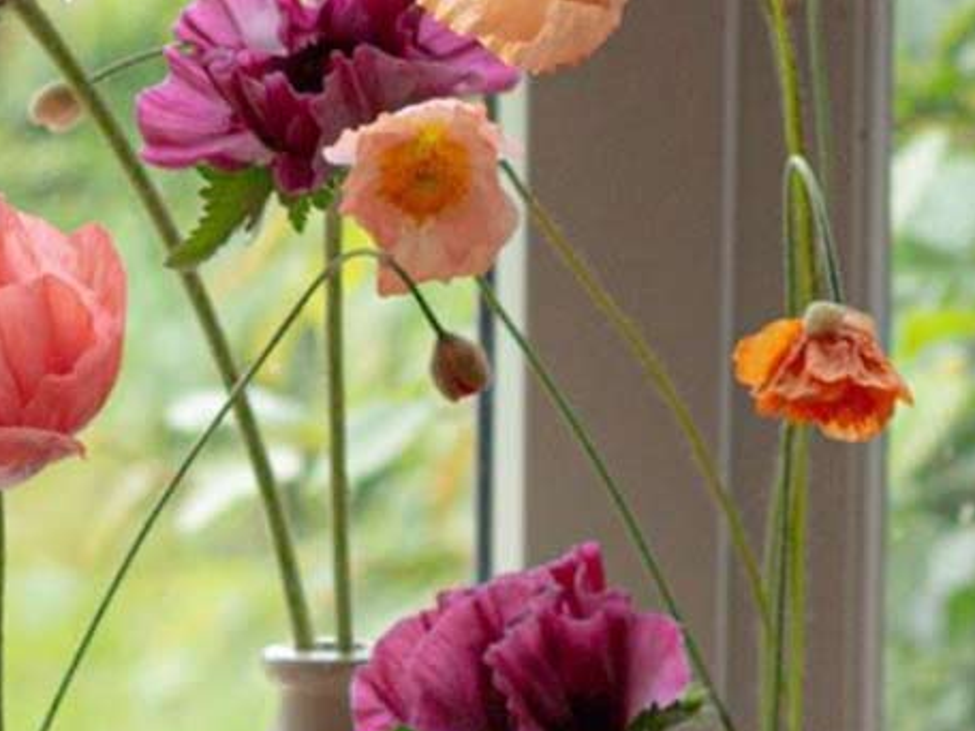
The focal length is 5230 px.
depth to the paper crepe flower @ column 302, row 63 (m): 1.38
the curved flower stem @ column 195, row 306 z-depth (m): 1.49
direct distance the curved flower stem @ column 195, row 306–the paper crepe flower @ column 302, row 63 (m): 0.13
pixel column 969, row 642 distance from lens (m): 1.60
pixel column 140, row 729 depth value (m): 1.61
pixel column 268, row 310 camera range (m): 1.60
